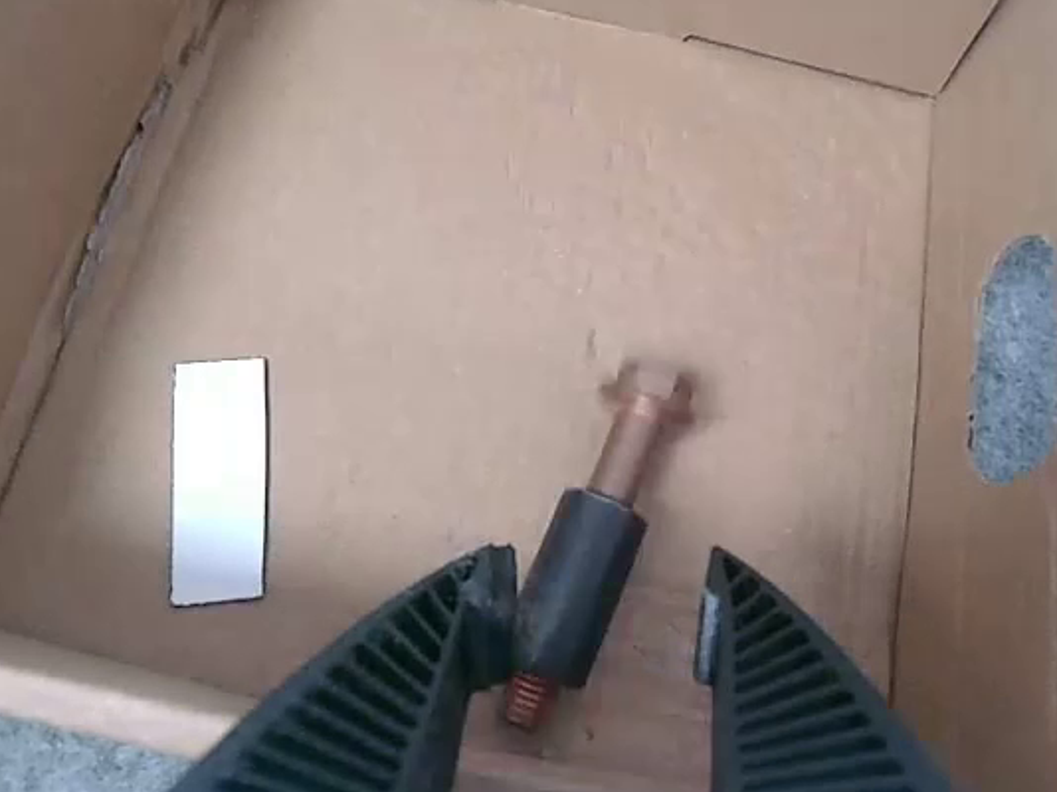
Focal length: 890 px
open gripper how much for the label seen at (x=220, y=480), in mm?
My estimate is 19mm.
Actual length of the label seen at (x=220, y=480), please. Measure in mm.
I'd say 50mm.
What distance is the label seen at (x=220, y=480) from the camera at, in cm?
18.0cm, roughly.
